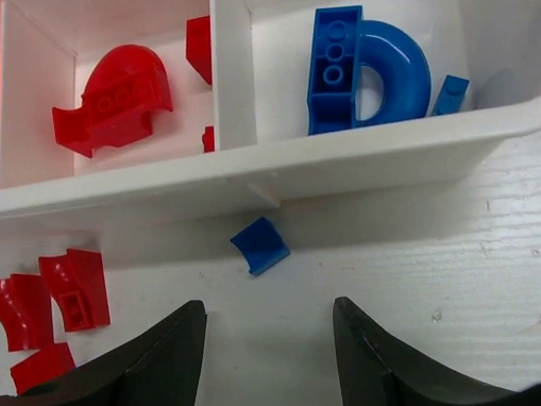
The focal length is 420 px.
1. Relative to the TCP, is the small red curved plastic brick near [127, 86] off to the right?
Nope.
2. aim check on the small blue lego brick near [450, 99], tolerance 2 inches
Nope.
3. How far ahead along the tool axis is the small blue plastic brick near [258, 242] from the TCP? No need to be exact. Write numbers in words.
One inch.
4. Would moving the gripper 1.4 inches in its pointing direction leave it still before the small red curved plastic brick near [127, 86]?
Yep.
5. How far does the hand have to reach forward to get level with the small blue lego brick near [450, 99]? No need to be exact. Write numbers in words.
Two inches.
